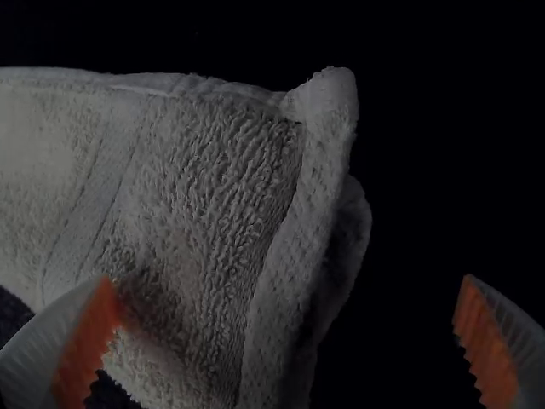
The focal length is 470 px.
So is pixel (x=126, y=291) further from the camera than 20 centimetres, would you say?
No
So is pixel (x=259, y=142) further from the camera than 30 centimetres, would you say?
No
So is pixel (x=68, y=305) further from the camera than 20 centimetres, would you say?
No
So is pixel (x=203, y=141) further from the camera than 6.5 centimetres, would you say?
Yes
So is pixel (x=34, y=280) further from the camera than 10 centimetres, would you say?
Yes
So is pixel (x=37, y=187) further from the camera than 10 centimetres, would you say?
Yes
